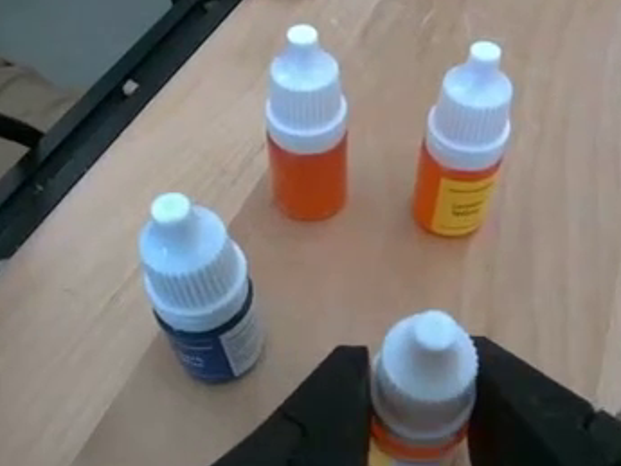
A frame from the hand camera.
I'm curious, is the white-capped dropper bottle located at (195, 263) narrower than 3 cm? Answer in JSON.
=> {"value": true}
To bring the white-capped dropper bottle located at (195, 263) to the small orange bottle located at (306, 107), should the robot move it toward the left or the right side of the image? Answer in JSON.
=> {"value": "right"}
